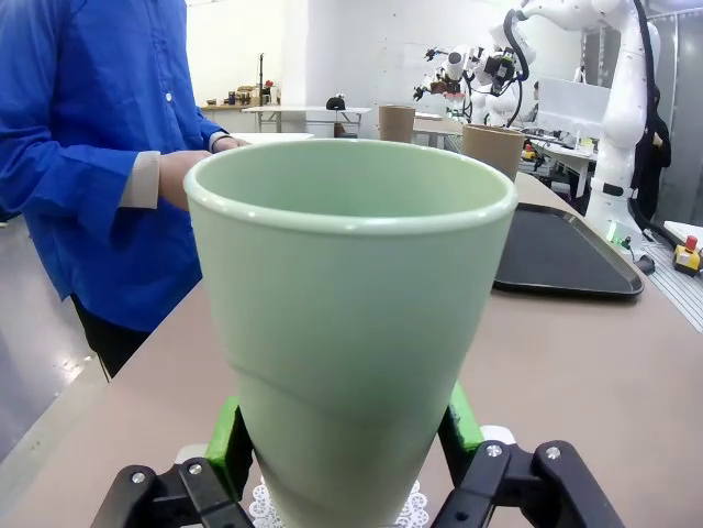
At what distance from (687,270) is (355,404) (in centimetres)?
119.8

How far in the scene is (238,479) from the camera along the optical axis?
10.6 centimetres

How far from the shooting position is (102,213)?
0.442m

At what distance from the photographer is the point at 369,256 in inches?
2.43

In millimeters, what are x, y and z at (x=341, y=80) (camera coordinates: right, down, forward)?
(-45, -2264, 4353)

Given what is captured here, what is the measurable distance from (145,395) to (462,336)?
263 millimetres

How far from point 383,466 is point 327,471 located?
15mm

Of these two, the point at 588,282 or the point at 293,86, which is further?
the point at 293,86

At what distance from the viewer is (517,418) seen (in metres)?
0.257

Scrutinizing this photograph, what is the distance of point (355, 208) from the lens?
125 mm

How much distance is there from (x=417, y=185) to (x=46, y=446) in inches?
64.78

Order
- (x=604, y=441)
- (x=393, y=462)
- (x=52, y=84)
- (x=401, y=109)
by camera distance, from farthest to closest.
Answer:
(x=401, y=109)
(x=52, y=84)
(x=604, y=441)
(x=393, y=462)

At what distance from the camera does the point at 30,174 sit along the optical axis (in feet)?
1.224

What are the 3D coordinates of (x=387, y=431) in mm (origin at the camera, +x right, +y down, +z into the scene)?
(10, 37, 88)

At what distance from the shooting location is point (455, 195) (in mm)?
105

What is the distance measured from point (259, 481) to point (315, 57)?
4.536 meters

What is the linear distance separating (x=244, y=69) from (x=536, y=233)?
175.65 inches

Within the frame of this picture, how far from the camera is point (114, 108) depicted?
448 millimetres

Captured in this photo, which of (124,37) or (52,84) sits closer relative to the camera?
(52,84)

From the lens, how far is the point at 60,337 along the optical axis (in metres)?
1.661

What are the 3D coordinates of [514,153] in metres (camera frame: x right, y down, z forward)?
(0.216, -0.151, 0.460)

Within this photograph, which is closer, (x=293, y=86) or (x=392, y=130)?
(x=392, y=130)

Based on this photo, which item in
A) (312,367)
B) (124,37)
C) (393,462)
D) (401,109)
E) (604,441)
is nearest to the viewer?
(312,367)
